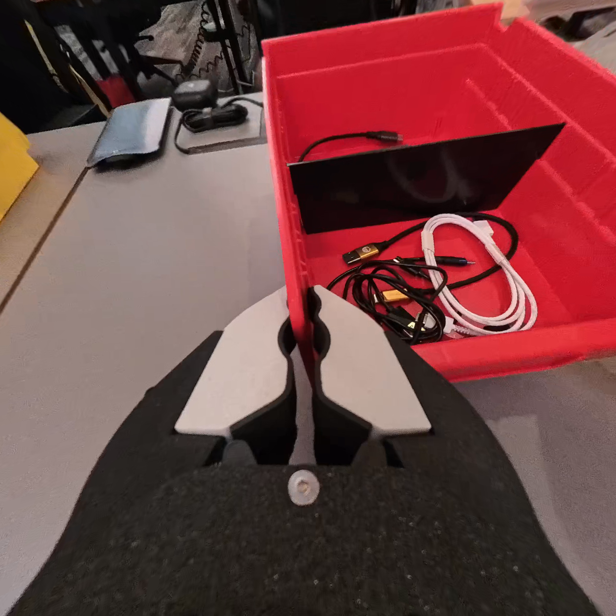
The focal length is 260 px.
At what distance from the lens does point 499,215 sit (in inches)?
9.55

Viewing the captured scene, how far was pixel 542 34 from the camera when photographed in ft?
0.647

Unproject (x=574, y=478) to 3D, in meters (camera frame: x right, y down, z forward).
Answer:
(0.163, 0.104, 0.158)

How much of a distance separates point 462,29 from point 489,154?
13.8cm

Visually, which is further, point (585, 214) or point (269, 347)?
point (585, 214)

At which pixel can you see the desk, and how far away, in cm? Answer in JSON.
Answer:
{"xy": [150, 266], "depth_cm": 28.7}

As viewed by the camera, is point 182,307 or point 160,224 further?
point 160,224

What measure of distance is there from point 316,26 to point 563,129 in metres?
1.543

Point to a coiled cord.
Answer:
(213, 116)

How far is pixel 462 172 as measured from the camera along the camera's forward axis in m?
0.205

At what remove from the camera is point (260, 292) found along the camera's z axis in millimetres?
253

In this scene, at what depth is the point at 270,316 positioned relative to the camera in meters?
0.102

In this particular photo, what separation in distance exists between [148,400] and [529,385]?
23.6 cm

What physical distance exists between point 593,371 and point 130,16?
299.6cm

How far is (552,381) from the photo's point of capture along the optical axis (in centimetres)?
18.6

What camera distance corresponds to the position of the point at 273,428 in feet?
0.229

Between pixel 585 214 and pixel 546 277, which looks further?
pixel 546 277

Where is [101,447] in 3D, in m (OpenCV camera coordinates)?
(-0.158, 0.107, 0.198)

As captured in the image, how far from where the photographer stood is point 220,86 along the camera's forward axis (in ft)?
6.916
